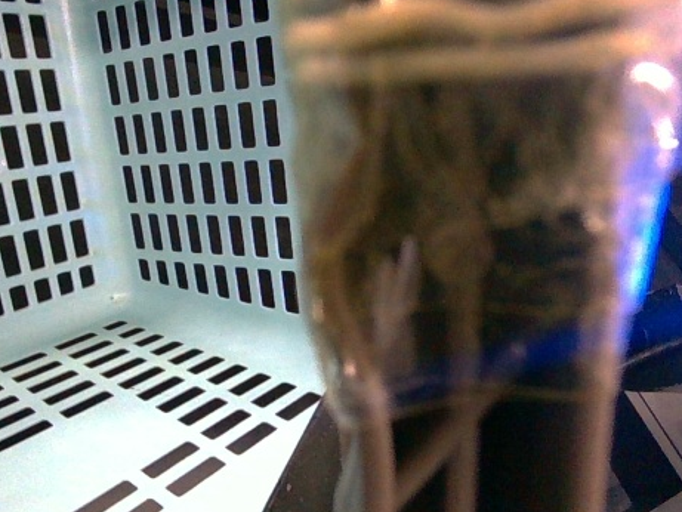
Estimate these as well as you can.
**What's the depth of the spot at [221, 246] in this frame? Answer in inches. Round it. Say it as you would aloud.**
thirteen inches

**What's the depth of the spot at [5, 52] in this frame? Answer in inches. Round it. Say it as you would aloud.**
twelve inches

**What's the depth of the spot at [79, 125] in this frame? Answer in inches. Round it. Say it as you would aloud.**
thirteen inches

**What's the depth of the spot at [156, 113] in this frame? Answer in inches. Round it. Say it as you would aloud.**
thirteen inches

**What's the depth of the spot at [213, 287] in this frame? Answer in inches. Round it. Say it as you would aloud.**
thirteen inches

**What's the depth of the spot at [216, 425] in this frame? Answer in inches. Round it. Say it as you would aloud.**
ten inches

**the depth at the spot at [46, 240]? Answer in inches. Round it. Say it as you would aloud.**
thirteen inches

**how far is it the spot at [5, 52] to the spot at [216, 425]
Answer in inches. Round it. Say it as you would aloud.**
nine inches

